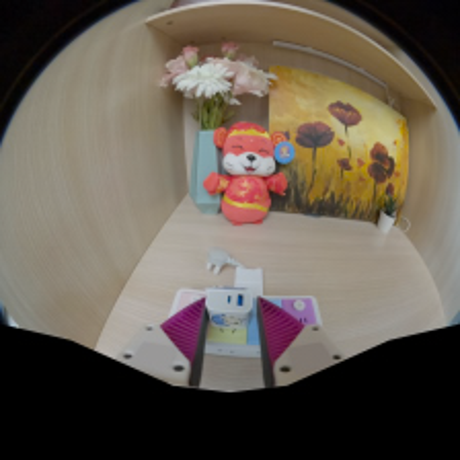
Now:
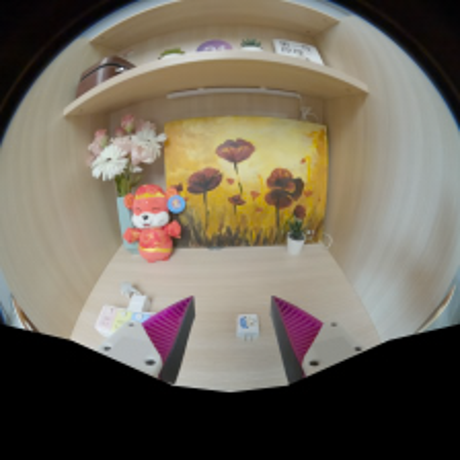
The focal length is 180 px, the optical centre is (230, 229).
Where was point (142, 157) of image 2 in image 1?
[252, 85]
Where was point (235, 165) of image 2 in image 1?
[345, 127]
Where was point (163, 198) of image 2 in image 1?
[270, 141]
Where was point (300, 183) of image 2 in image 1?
[393, 163]
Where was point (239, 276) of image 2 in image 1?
[352, 248]
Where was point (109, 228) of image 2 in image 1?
[172, 177]
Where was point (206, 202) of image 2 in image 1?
[315, 159]
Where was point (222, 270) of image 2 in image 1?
[333, 240]
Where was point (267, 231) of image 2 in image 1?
[365, 204]
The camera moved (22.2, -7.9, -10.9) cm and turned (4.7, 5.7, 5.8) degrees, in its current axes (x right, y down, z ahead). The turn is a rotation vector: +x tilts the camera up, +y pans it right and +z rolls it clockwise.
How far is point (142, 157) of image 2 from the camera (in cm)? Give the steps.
Same point in image 1: (252, 85)
Lens distortion: too large to triangulate
Estimated depth ≈ 41.3 cm
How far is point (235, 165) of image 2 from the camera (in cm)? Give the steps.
Same point in image 1: (345, 127)
Lens distortion: too large to triangulate
Estimated depth ≈ 49.0 cm
